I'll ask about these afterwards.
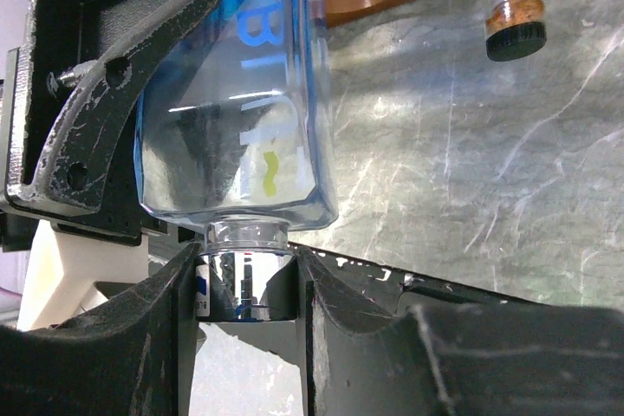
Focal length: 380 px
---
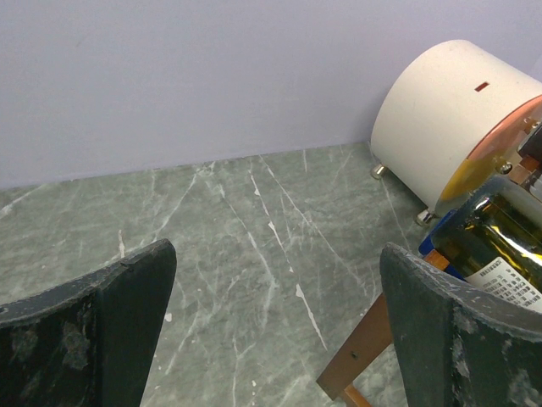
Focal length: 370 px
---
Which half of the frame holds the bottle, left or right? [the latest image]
Right.

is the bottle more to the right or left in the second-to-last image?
Right.

